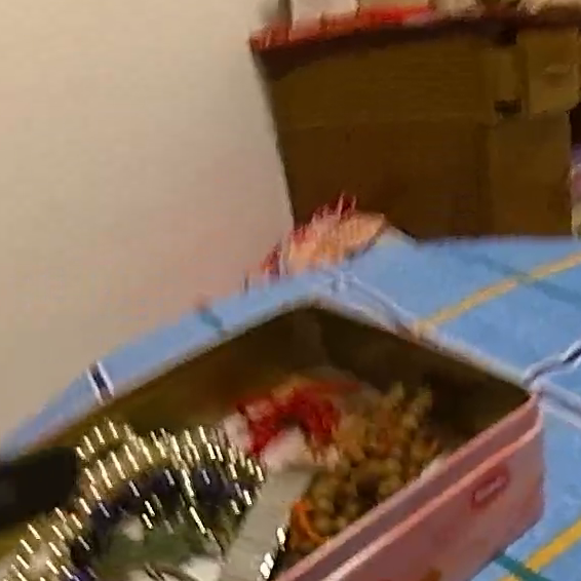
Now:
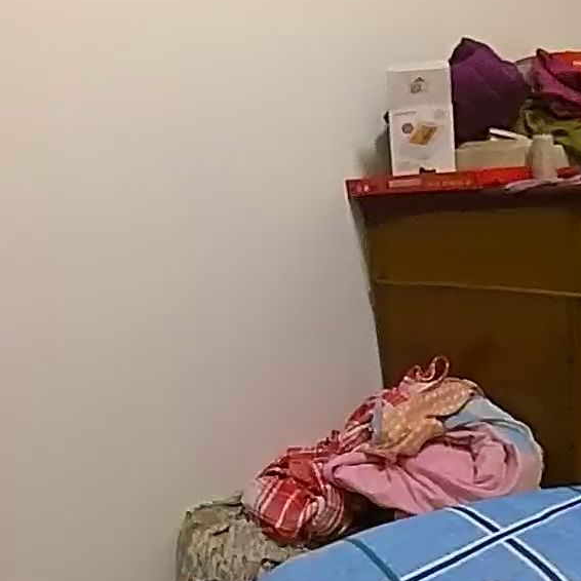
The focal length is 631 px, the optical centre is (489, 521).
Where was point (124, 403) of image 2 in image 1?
[30, 275]
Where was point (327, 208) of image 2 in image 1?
[230, 66]
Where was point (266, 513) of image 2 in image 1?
hidden
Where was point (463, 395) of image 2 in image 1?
[372, 228]
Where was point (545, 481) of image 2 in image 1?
hidden
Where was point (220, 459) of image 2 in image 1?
[130, 319]
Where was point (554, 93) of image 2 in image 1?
out of view
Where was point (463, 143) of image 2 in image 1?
out of view
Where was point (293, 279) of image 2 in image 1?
[195, 135]
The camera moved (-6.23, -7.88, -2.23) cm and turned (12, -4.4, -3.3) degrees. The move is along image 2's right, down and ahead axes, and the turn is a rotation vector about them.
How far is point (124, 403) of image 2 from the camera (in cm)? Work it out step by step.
Same point in image 1: (30, 275)
Lens distortion: too large to triangulate
Depth ≈ 98.9 cm
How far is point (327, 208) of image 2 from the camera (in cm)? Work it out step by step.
Same point in image 1: (230, 66)
Lens distortion: too large to triangulate
Depth ≈ 121.7 cm
